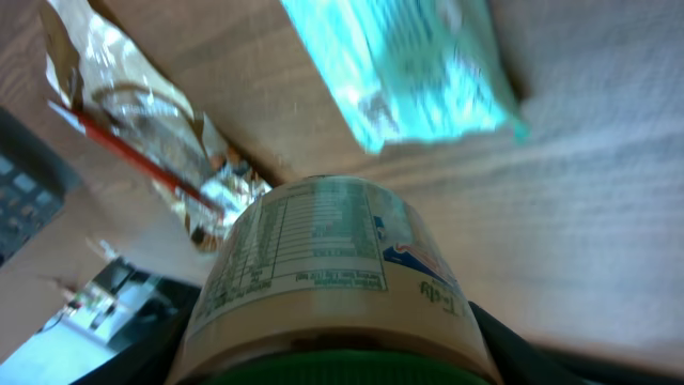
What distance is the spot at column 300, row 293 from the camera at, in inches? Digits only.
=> 2.6
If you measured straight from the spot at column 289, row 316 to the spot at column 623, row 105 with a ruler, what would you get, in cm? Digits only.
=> 14.1
